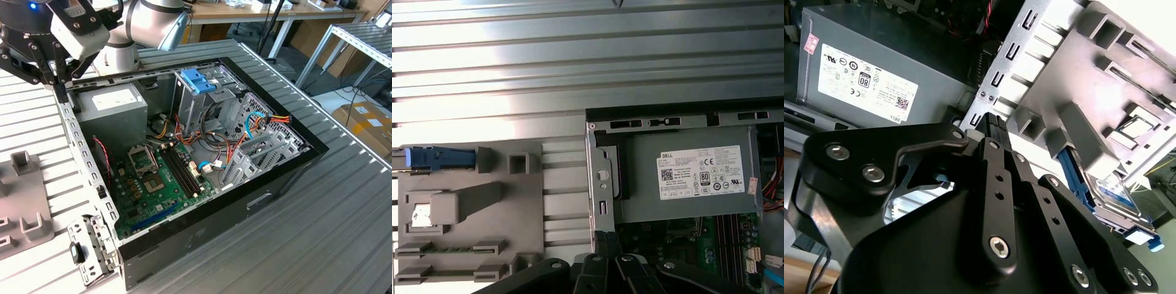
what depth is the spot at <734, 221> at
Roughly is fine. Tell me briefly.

It's about 0.35 m away.

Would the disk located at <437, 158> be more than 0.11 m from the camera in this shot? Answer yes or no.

yes

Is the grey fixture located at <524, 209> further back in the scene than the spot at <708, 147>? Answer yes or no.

yes

